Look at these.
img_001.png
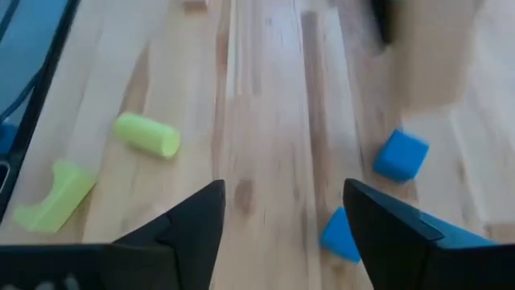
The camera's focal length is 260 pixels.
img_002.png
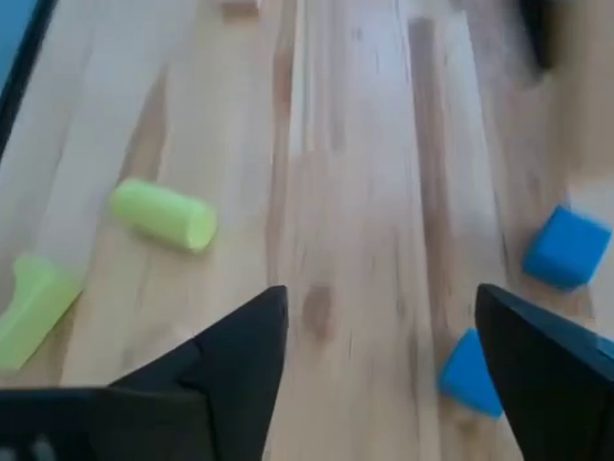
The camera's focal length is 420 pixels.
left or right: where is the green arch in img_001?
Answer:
Left
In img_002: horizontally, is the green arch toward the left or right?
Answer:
Left
